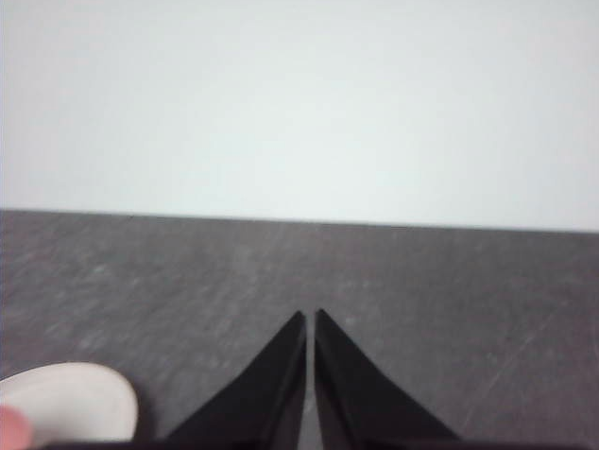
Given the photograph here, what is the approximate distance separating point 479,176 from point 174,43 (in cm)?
55.7

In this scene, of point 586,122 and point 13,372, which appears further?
point 586,122

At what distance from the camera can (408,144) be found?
717mm

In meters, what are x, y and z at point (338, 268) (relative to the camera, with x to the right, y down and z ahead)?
(0.061, 0.067, 0.662)

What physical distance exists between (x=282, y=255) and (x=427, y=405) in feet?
1.13

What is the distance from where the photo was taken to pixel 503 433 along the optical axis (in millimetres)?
393

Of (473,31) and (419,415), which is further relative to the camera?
(473,31)

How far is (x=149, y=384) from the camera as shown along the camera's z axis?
1.549 ft

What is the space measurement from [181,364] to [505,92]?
60.8 cm

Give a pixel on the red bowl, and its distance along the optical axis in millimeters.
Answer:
(10,428), 373 millimeters

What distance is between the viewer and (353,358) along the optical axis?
0.09m

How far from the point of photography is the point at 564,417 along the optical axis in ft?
1.33

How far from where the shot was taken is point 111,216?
874 millimetres

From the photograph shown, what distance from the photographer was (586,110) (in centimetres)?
65.0

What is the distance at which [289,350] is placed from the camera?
0.316 ft

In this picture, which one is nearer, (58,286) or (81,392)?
(81,392)

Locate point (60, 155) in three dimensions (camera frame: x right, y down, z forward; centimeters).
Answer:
(-46.3, -13.5, 84.1)

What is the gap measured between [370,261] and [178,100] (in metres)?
0.43
